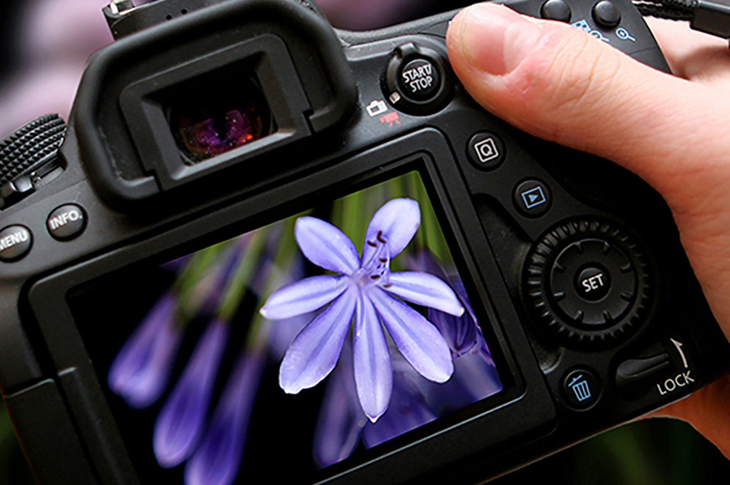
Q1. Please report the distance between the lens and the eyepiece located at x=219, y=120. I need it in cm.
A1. 17 cm

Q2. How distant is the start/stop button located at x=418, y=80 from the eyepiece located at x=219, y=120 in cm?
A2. 3 cm

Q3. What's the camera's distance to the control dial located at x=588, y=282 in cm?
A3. 17 cm

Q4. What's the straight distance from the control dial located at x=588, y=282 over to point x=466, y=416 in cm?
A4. 3 cm

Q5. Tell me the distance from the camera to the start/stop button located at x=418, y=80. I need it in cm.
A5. 17 cm

